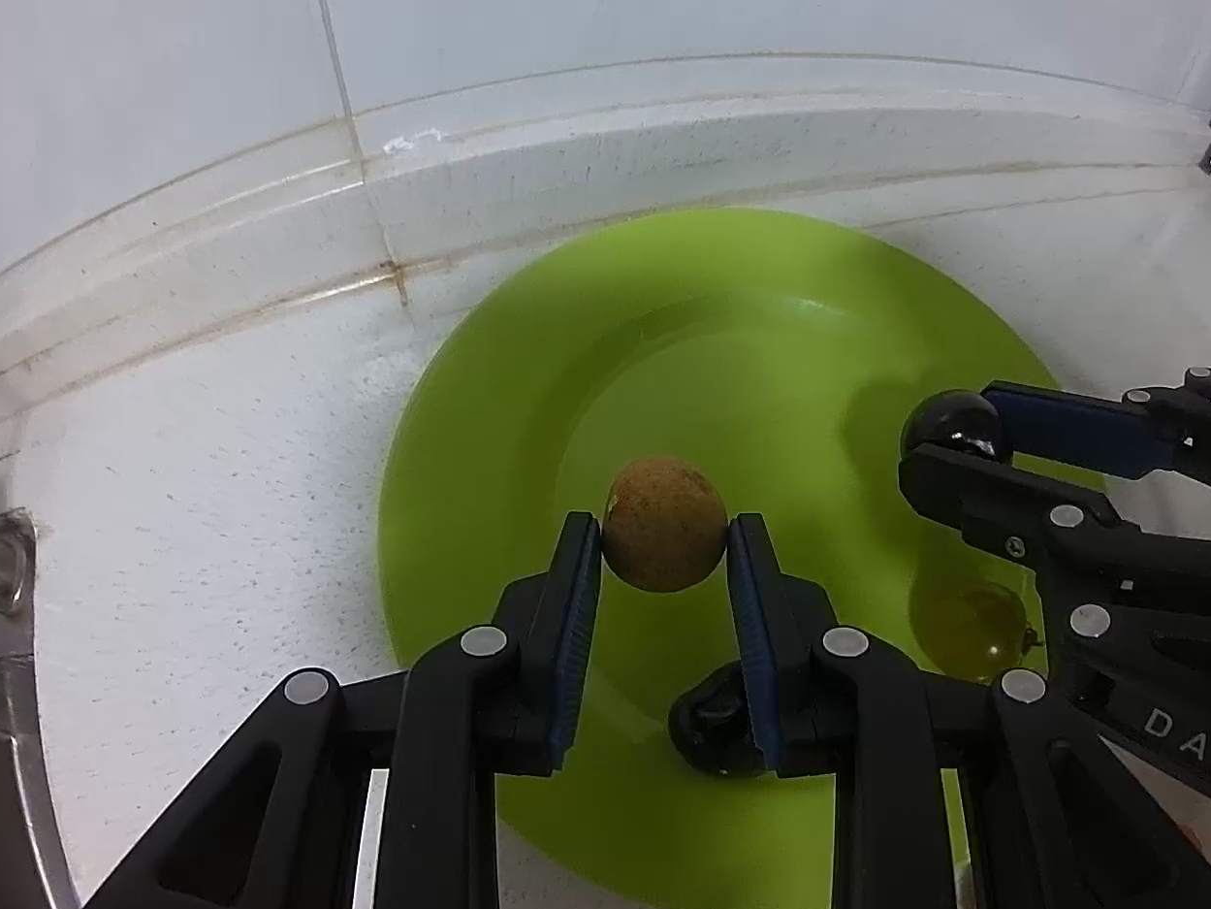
<question>If the camera had to face the dark purple fruit at <954, 425> squarely, which way would it rotate, right or left?</question>
<answer>right</answer>
<question>Would the yellow-green fruit at <967, 619> have to move rightward in the picture to reach its centre?</question>
<answer>no</answer>
<question>To keep a tool well away from the small brown round fruit at <666, 536>, on which side of the dark purple fruit at <954, 425> should it wait, left or right in the image?</question>
<answer>right</answer>
